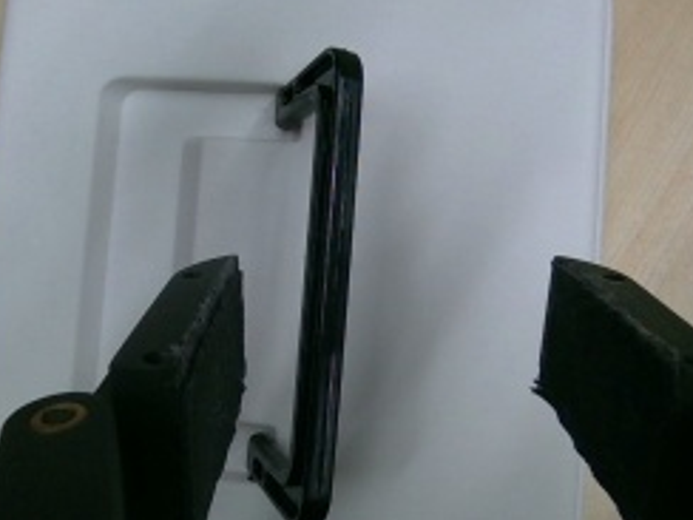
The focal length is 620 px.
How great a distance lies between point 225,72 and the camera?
0.577 ft

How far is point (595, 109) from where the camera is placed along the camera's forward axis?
0.561ft

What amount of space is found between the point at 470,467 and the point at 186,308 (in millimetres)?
113

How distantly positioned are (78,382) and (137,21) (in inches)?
4.15

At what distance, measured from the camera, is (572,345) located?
9.3 centimetres

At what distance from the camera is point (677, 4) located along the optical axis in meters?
0.19

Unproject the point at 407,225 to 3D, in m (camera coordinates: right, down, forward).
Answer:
(0.017, -0.009, 0.173)

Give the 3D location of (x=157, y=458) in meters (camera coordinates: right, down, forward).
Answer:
(-0.023, 0.024, 0.073)

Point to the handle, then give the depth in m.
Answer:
(330, 274), 0.130 m

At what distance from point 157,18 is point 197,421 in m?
0.14

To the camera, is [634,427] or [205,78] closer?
[634,427]

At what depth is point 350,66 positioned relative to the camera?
0.13m

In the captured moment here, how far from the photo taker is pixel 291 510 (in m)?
0.14

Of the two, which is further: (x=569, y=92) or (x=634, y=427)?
(x=569, y=92)

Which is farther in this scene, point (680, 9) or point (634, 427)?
point (680, 9)

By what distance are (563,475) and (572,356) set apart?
3.59 inches

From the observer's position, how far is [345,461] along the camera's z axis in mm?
171

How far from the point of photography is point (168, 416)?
2.83 inches
